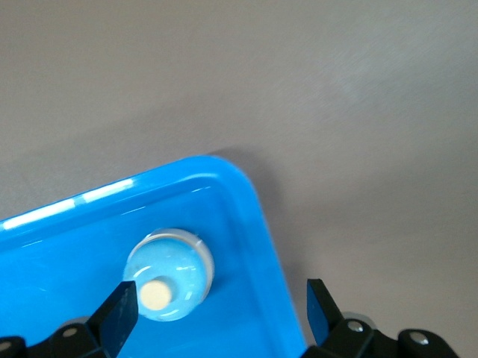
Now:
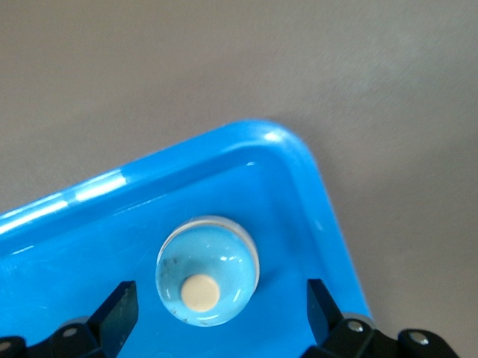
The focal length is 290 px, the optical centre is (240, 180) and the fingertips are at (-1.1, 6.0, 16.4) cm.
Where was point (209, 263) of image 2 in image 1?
[166, 271]
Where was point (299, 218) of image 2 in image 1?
[243, 236]
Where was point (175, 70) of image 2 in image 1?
[149, 104]
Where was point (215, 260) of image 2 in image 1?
[171, 269]
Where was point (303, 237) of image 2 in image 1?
[248, 250]
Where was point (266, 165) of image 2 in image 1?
[216, 191]
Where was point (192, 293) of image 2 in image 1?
[148, 295]
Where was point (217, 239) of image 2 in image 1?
[175, 251]
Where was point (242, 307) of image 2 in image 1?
[193, 307]
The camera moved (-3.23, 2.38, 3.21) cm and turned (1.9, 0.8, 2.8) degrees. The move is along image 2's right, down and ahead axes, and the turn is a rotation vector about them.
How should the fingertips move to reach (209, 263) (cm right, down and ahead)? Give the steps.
Same point in image 1: (166, 271)
Lens distortion: small
Without the rotation = (166, 271) rotated by (-1.9, -0.8, -2.8) degrees = (166, 286)
Disparity in x = 166 - 209 = -43 px
Pixels from centre = 166 - 240 = -74 px
Depth = (focal length × move right - pixels from centre × move ahead) / disparity = (290 × (-3.23) - (-74) × 3.21) / (-43) = (-936.7 - (-237.54)) / (-43) = -699.16 / (-43) = 16.3 cm
Right of the camera = (x - centre x) × depth / focal length = (209 - 240) × 16.3 / 290 = -1.7 cm
Down from the camera = (y - centre y) × depth / focal length = (263 - 180) × 16.3 / 290 = 4.7 cm
Offset = (right, down, depth) - fingertips = (-1.7, 4.7, 16.3) - (-1.1, 6.0, 16.4) = (-0.6, -1.3, -0.1) cm
If I closed now, would that point be between the fingertips? maybe
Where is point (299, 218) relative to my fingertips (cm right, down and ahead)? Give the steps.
Same point in image 1: (243, 236)
Lens distortion: small
Without the rotation = (243, 236) rotated by (-1.9, -0.8, -2.8) degrees = (242, 246)
Disparity in x = 242 - 299 = -57 px
Pixels from centre = 242 - 240 = 2 px
Depth = (focal length × move right - pixels from centre × move ahead) / disparity = (290 × (-3.23) - 2 × 3.21) / (-57) = (-936.7 - 6.42) / (-57) = -943.12 / (-57) = 16.5 cm
Right of the camera = (x - centre x) × depth / focal length = (299 - 240) × 16.5 / 290 = 3.4 cm
Down from the camera = (y - centre y) × depth / focal length = (218 - 180) × 16.5 / 290 = 2.2 cm
Offset = (right, down, depth) - fingertips = (3.4, 2.2, 16.5) - (-1.1, 6.0, 16.4) = (4.5, -3.8, 0.1) cm
If I closed now, would that point be between the fingertips? no
